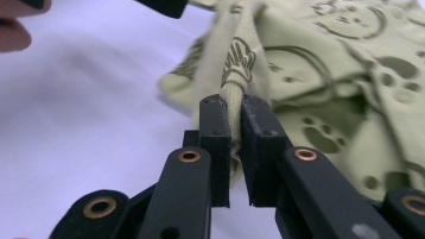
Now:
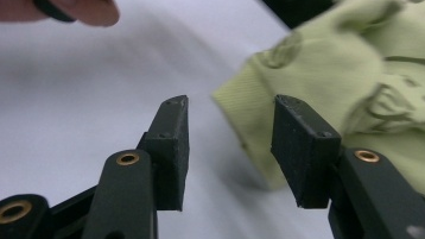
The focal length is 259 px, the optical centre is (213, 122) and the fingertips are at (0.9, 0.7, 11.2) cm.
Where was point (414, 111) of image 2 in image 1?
[274, 92]
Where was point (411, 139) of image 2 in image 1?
[288, 114]
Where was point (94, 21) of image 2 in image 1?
[4, 48]
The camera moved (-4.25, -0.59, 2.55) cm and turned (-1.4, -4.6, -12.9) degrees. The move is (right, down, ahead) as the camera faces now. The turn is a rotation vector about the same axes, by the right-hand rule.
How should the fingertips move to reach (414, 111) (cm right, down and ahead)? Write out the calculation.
In image 1: (274, 92)
Lens distortion: small
Corrected for the turn = (274, 92) rotated by (1.4, 4.6, 12.9) degrees = (303, 102)
Shift in x = 303 - 414 = -111 px
Pixels from centre = 303 - 213 = 90 px
Depth = (focal length * move right - pixels from centre * move ahead) / shift = (259 * (-4.25) - 90 * 2.55) / (-111) = (-1100.75 - 229.5) / (-111) = -1330.25 / (-111) = 12.0 cm
Right of the camera = (x - centre x) * depth / focal length = (414 - 213) * 12.0 / 259 = 9.3 cm
Down from the camera = (y - centre y) * depth / focal length = (111 - 122) * 12.0 / 259 = -0.5 cm
Offset = (right, down, depth) - fingertips = (9.3, -0.5, 12.0) - (0.9, 0.7, 11.2) = (8.4, -1.2, 0.8) cm
Between the fingers? no
